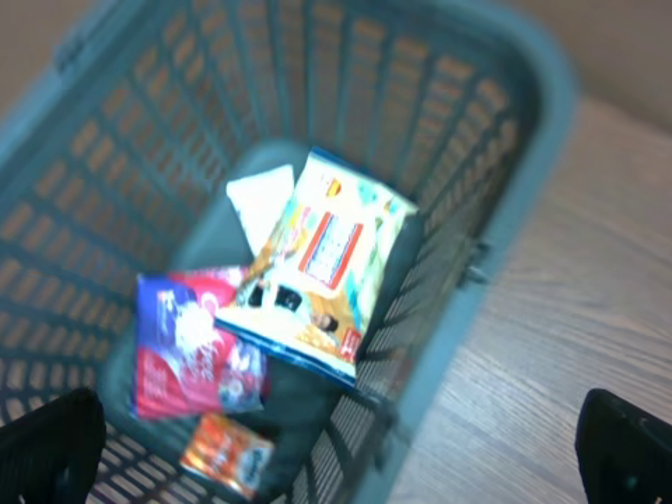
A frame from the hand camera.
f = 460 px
Is the surface at (25, 485) or is the surface at (122, 270) the farther one from the camera?
the surface at (122, 270)
Which one is more distant from the lens: the surface at (6, 97) or the surface at (322, 279)?
the surface at (6, 97)
Taking the surface at (511, 199) as the closer one, how much farther is the surface at (455, 193)?
16.9 cm
